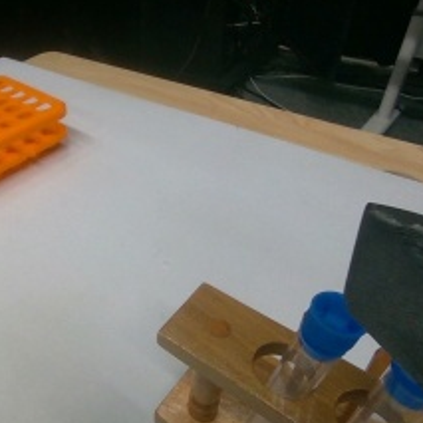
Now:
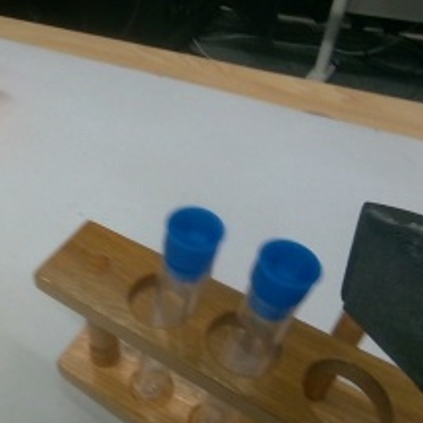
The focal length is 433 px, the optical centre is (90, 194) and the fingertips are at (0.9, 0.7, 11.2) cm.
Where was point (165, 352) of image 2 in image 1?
[290, 421]
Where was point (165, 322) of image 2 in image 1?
[291, 393]
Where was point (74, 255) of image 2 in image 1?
[195, 316]
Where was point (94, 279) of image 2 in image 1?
[217, 342]
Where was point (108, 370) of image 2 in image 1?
out of view
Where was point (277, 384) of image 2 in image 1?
out of view
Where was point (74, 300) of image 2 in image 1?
[199, 362]
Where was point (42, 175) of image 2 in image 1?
[127, 220]
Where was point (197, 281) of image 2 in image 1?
[330, 360]
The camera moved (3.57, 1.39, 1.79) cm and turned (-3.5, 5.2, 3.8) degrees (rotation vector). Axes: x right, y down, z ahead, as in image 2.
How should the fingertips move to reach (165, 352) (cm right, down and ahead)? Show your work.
Match in image 1: (290, 421)
Lens distortion: small
Corrected for the turn = (290, 421) rotated by (3.5, -5.2, -3.8) degrees = (252, 369)
Disparity in x = 252 − 165 = 87 px
Pixels from centre = 252 − 90 = 162 px
Depth = (focal length × move right − pixels from centre × move ahead) / disparity = (433 × 3.57 − 162 × 1.79) / 87 = (1545.81 − 289.98) / 87 = 1255.83 / 87 = 14.4 cm
Right of the camera = (x − centre x) × depth / focal length = (165 − 90) × 14.4 / 433 = 2.5 cm
Down from the camera = (y − centre y) × depth / focal length = (352 − 194) × 14.4 / 433 = 5.3 cm
Offset = (right, down, depth) − fingertips = (2.5, 5.3, 14.4) − (0.9, 0.7, 11.2) = (1.6, 4.6, 3.2) cm
Between the fingers? no
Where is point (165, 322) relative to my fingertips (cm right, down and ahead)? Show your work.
Match in image 1: (291, 393)
Lens distortion: small
Corrected for the turn = (291, 393) rotated by (3.5, -5.2, -3.8) degrees = (252, 344)
Disparity in x = 252 − 165 = 87 px
Pixels from centre = 252 − 90 = 162 px
Depth = (focal length × move right − pixels from centre × move ahead) / disparity = (433 × 3.57 − 162 × 1.79) / 87 = (1545.81 − 289.98) / 87 = 1255.83 / 87 = 14.4 cm
Right of the camera = (x − centre x) × depth / focal length = (165 − 90) × 14.4 / 433 = 2.5 cm
Down from the camera = (y − centre y) × depth / focal length = (322 − 194) × 14.4 / 433 = 4.3 cm
Offset = (right, down, depth) − fingertips = (2.5, 4.3, 14.4) − (0.9, 0.7, 11.2) = (1.6, 3.6, 3.2) cm
Between the fingers? no
